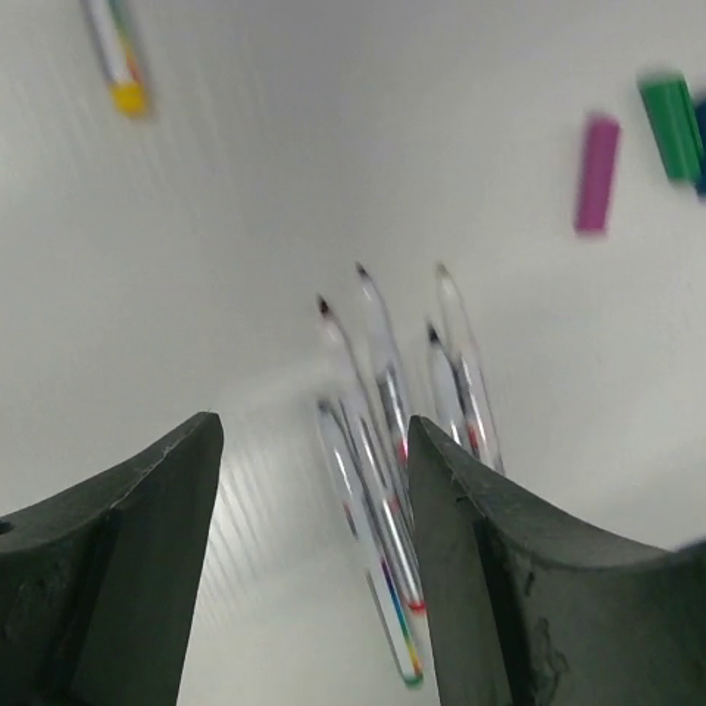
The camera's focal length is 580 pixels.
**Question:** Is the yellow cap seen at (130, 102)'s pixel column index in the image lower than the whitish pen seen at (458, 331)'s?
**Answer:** yes

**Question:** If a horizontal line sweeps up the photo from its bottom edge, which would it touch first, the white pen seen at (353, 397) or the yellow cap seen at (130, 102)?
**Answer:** the white pen

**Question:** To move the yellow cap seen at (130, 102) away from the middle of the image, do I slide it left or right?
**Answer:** left

